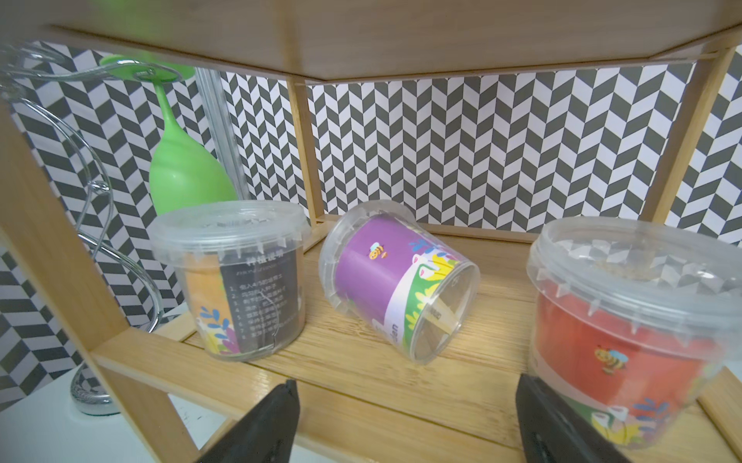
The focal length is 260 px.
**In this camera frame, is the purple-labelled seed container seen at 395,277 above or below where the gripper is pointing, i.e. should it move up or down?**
up

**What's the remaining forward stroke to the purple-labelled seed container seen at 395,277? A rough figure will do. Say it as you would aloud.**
four centimetres

